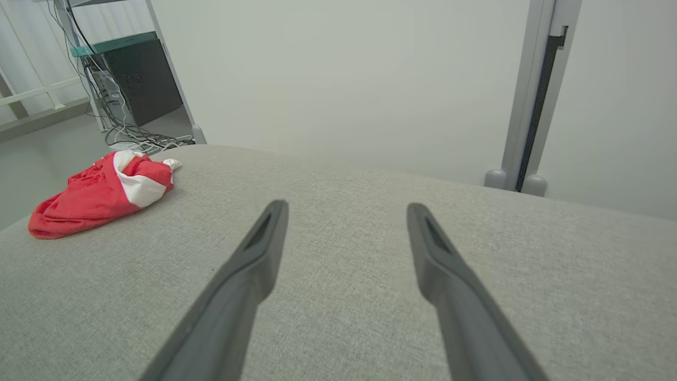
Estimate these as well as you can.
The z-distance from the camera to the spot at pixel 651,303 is 186 millimeters.
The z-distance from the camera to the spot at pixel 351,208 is 321 millimeters.
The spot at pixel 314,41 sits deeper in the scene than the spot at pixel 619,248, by 425 millimeters.
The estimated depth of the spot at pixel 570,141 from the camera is 493 millimeters.
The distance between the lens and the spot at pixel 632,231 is 254 millimeters.
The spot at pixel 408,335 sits 190 millimeters from the camera.
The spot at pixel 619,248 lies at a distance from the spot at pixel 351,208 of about 238 millimeters.
